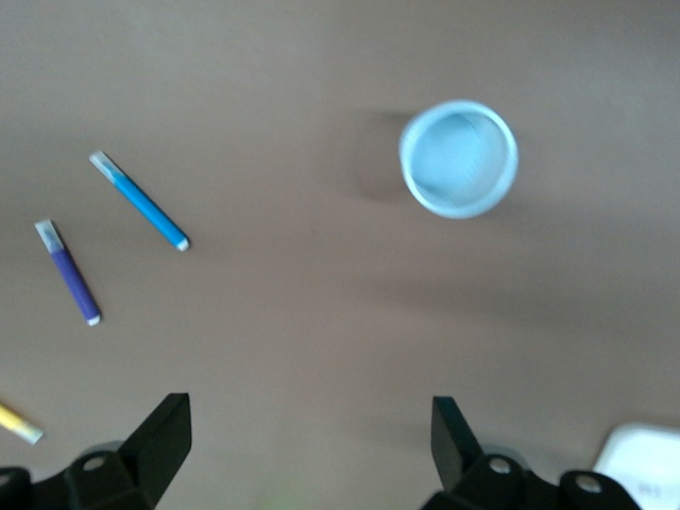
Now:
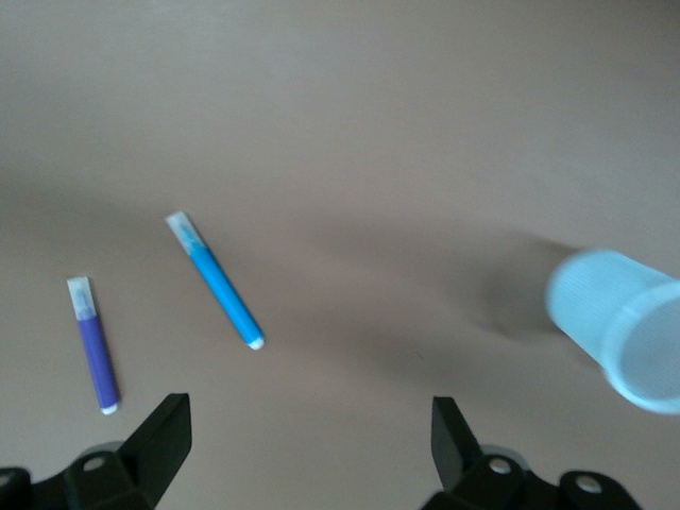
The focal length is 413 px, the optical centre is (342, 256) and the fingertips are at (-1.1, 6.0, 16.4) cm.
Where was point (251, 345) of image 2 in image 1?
[178, 247]
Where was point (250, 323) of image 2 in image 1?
[174, 229]
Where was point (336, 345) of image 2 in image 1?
[244, 235]
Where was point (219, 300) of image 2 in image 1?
[144, 215]
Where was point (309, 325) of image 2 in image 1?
[219, 222]
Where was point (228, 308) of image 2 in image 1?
[153, 220]
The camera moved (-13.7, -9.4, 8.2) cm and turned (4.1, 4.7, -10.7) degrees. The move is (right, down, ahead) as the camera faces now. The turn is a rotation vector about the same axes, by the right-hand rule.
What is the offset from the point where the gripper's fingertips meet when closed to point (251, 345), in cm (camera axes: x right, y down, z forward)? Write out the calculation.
In image 1: (178, 247)
Lens distortion: small
Without the rotation = (178, 247) rotated by (-4.1, -4.7, 10.7) degrees = (140, 242)
Shift in x = 140 - 251 = -111 px
Pixels from centre = 140 - 342 = -202 px
Depth = (focal length * move right - pixels from centre * move ahead) / shift = (413 * (-13.7) - (-202) * 8.2) / (-111) = (-5658.1 - (-1656.4)) / (-111) = -4001.7 / (-111) = 36.1 cm
Right of the camera = (x - centre x) * depth / focal length = (251 - 342) * 36.1 / 413 = -8.0 cm
Down from the camera = (y - centre y) * depth / focal length = (345 - 256) * 36.1 / 413 = 7.8 cm
From the fingertips = (right, down, depth) - fingertips = (-8.0, 7.8, 36.1) - (-1.1, 6.0, 16.4) = (-6.9, 1.8, 19.7) cm
Between the fingers? no
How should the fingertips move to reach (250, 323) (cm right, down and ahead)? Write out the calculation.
In image 1: (174, 229)
Lens distortion: small
Without the rotation = (174, 229) rotated by (-4.1, -4.7, 10.7) degrees = (140, 223)
Shift in x = 140 - 250 = -110 px
Pixels from centre = 140 - 342 = -202 px
Depth = (focal length * move right - pixels from centre * move ahead) / shift = (413 * (-13.7) - (-202) * 8.2) / (-110) = (-5658.1 - (-1656.4)) / (-110) = -4001.7 / (-110) = 36.4 cm
Right of the camera = (x - centre x) * depth / focal length = (250 - 342) * 36.4 / 413 = -8.1 cm
Down from the camera = (y - centre y) * depth / focal length = (323 - 256) * 36.4 / 413 = 5.9 cm
From the fingertips = (right, down, depth) - fingertips = (-8.1, 5.9, 36.4) - (-1.1, 6.0, 16.4) = (-7.0, -0.1, 20.0) cm
Between the fingers? no
